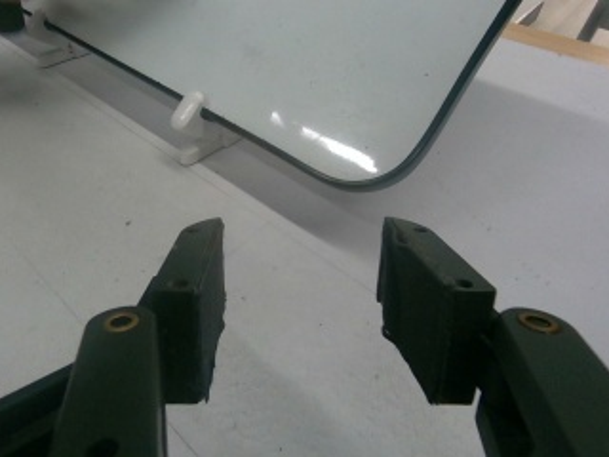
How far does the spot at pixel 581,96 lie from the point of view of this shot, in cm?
30.5 centimetres
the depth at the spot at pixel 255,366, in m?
0.154 metres
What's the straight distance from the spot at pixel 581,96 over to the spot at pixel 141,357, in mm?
346 millimetres
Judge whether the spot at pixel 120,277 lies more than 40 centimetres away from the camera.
No
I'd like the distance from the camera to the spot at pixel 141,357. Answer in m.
0.059 metres
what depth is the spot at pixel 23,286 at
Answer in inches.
6.6 inches
